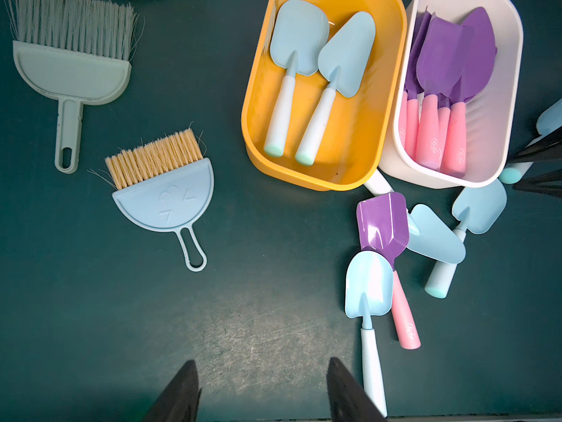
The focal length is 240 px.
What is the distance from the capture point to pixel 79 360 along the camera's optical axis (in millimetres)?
253

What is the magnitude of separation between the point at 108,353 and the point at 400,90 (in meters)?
0.453

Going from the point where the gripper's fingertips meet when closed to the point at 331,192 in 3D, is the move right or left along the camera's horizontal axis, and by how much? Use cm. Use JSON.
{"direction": "right", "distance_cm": 7.6}

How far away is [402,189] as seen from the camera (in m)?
0.366

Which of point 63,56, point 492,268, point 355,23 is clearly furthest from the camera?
point 492,268

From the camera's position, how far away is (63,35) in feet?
0.861

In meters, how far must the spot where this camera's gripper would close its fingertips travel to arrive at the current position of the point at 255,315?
0.225

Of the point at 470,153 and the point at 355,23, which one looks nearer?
the point at 355,23

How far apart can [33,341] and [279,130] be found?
1.208 feet

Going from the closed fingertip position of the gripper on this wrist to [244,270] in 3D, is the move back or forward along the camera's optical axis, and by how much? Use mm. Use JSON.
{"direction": "forward", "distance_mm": 211}

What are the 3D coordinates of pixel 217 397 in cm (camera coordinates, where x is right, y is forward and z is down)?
(-8.2, 28.6, 22.3)

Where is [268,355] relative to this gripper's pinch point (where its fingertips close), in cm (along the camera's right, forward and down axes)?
(-1.1, 21.1, 12.4)

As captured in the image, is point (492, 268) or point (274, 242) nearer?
point (274, 242)

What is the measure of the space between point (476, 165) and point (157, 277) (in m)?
0.444

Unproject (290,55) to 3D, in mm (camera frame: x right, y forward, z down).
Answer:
(10, 317, -188)

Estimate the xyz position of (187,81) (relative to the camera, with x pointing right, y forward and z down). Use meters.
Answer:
(-0.121, 0.300, -0.154)

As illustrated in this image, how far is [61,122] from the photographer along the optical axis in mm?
256

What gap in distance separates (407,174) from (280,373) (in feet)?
0.971

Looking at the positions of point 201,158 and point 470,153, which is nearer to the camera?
point 201,158

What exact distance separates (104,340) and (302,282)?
253mm

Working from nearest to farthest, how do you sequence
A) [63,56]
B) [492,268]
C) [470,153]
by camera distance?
1. [63,56]
2. [470,153]
3. [492,268]

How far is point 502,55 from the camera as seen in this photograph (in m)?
0.354

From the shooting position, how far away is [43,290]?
0.249m

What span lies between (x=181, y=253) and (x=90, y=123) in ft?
0.597

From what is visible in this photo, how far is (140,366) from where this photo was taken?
0.267 m

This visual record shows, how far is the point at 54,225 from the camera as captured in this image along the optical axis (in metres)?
0.256

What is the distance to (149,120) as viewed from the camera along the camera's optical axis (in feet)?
0.939
